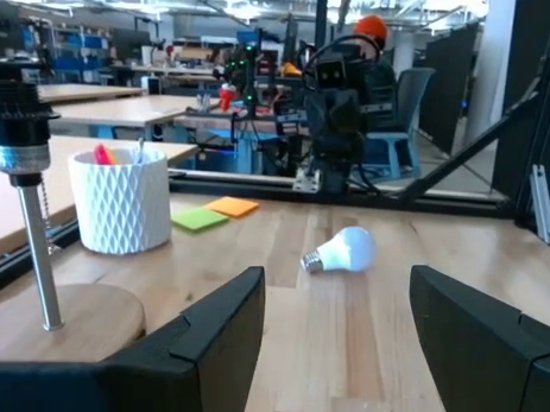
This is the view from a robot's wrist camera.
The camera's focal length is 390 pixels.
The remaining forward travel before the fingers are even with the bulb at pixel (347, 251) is 34.4 centimetres.
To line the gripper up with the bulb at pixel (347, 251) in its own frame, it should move 3.8 centimetres right and 15.0 centimetres down.
